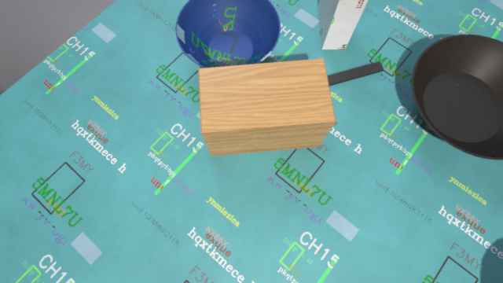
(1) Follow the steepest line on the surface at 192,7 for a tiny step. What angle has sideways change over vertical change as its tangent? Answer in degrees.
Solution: 29°
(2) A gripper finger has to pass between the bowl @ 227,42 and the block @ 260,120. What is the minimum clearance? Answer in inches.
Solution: 0.3 inches
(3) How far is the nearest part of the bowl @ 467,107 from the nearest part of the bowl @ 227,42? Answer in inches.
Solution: 5.1 inches
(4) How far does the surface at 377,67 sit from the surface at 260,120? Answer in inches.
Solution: 6.6 inches
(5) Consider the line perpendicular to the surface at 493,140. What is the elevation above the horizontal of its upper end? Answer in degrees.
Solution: 43°
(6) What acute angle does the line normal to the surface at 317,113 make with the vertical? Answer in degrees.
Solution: 0°
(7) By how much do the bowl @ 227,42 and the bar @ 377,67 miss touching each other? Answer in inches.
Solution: 2.6 inches
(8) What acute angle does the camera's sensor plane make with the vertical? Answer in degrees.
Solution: 71°
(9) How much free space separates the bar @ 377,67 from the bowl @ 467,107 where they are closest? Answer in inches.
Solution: 1.3 inches
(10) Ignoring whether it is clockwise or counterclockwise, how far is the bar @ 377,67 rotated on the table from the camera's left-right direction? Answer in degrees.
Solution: 17°
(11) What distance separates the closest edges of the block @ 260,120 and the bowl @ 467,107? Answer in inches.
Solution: 3.4 inches
